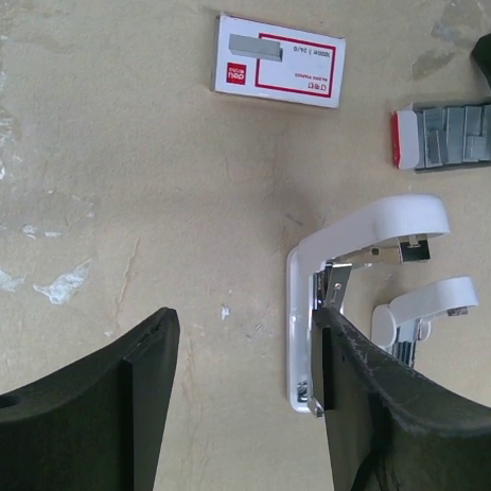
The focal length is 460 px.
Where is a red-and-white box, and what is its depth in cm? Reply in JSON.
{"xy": [281, 64], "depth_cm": 23.5}
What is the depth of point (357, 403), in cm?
8.4
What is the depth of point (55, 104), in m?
0.219
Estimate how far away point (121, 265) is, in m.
0.242
